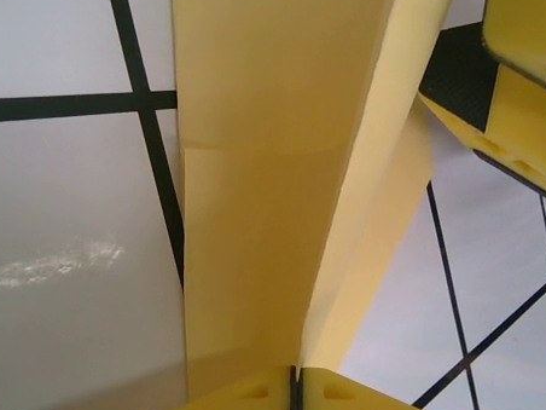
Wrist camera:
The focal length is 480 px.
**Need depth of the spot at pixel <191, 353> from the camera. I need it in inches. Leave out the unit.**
3.9

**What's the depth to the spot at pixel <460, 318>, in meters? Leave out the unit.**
0.169

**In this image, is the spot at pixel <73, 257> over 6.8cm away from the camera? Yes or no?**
yes

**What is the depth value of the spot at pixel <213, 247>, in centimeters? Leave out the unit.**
10.5

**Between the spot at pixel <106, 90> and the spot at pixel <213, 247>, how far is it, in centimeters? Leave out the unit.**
3.9

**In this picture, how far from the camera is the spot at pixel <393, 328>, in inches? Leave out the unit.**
5.6

